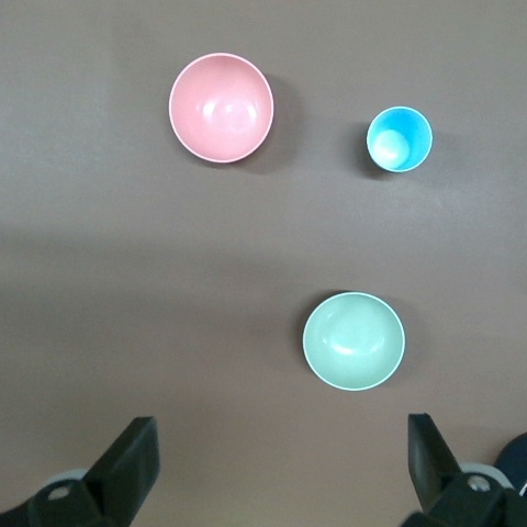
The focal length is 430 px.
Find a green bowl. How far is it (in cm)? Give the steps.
Location: (355, 334)
Endpoints: (303, 341), (404, 341)
Size in pixels = 404 - 303 = 101 px
Real size: about 13.9 cm
Depth = focal length * real size / size in pixels = 430 * 13.9 / 101 = 59.2 cm
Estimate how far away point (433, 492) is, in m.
0.117
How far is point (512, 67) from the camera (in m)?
0.560
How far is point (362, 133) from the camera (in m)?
0.582
